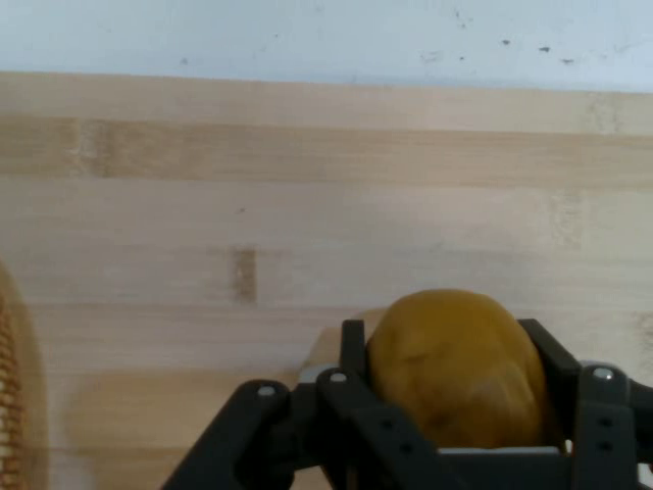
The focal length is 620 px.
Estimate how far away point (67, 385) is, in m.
0.208
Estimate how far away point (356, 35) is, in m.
0.276
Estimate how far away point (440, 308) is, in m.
0.163
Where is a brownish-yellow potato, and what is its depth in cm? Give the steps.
Pixel: (456, 371)
Endpoints: (371, 373), (541, 364)
Size in the image = √((541 - 371)² + (373 - 364)²) = 170 px
Physical size ≈ 4.2 cm
Distance from the camera = focal length × physical size / size in the image = 620 × 4.2 / 170 = 15.3 cm
